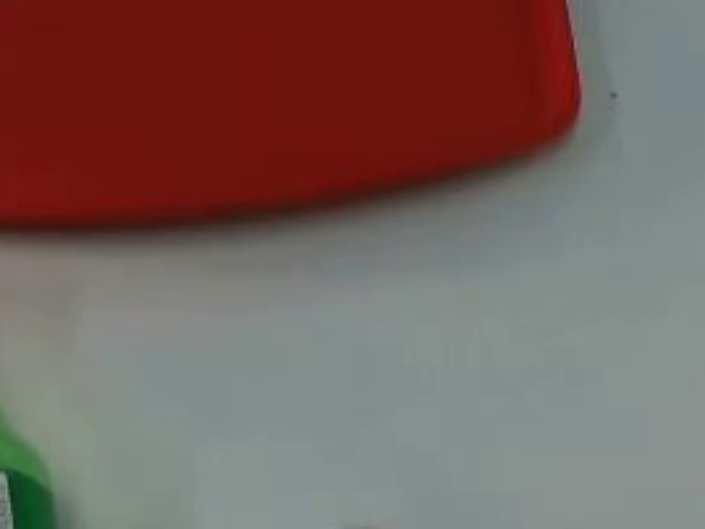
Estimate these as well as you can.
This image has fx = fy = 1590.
Camera distance of the point at [150, 312]? Answer in centimetres. Reply in plain English.
In this image, the depth of the point at [150, 312] is roughly 48.9 cm.

What depth would a depth sensor at the camera report for the point at [685, 289]? Answer in centimetres. Reply in plain English.
Along the camera's viewing axis, the point at [685, 289] is 47.4 cm out.

I need the actual distance from the point at [491, 485] to the point at [150, 312], not the on-screen one. Answer in centimetres. Reply in plain English.
The point at [491, 485] and the point at [150, 312] are 11.9 cm apart.

Measured from the camera, is the point at [30, 250] farther than the point at [491, 485]? Write 1 for yes and 0 for no.
1

Report the depth value at the point at [685, 339]. Answer in centimetres. Reply in plain English.
The camera is separated from the point at [685, 339] by 46.3 cm.

If you measured from the camera, how much farther would the point at [234, 132] be than the point at [687, 373]? Answer in centimetres. Reply in plain English.
Behind the point at [687, 373], at a greater camera distance, sits the point at [234, 132], by 7.3 cm.

